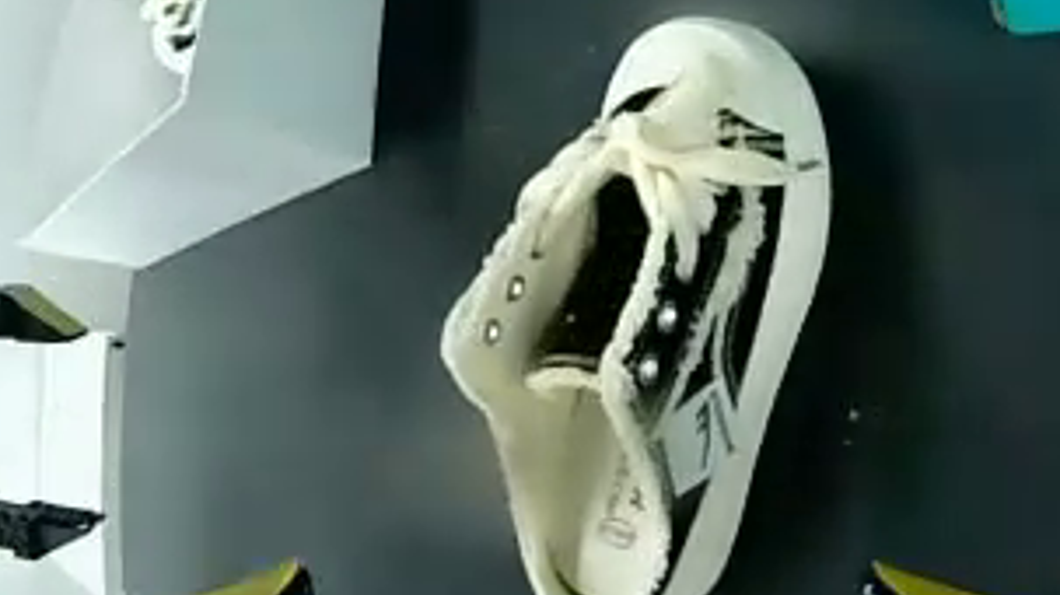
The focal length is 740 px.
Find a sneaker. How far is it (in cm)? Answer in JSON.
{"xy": [631, 316], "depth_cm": 22.8}
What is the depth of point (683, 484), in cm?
26.1
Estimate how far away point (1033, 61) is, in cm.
24.9
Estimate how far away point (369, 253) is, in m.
0.45
